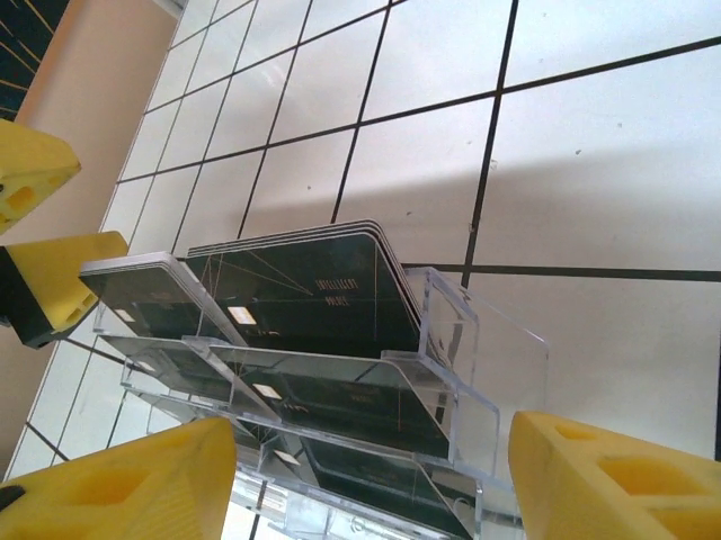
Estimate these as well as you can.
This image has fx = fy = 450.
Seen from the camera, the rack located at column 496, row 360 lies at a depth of 19.4 cm.
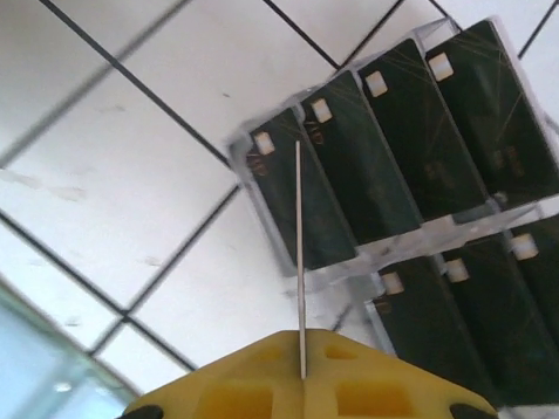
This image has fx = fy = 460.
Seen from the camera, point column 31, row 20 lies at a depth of 25.2 cm.
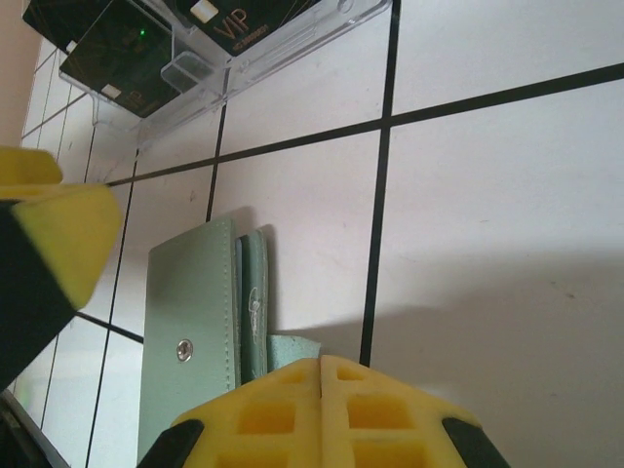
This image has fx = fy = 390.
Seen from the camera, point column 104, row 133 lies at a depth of 31.8 cm.
